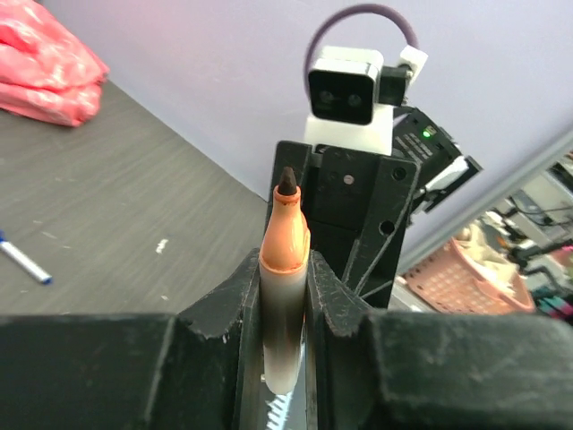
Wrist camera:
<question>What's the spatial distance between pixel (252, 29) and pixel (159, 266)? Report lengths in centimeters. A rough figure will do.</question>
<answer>48 cm</answer>
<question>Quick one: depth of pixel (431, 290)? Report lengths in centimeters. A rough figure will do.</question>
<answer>89 cm</answer>
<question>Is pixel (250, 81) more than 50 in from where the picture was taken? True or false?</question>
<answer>false</answer>
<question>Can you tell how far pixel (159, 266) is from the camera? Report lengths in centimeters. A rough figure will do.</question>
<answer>53 cm</answer>
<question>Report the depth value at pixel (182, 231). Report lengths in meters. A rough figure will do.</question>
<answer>0.60 m</answer>
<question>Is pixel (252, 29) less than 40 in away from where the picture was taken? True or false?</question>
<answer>true</answer>
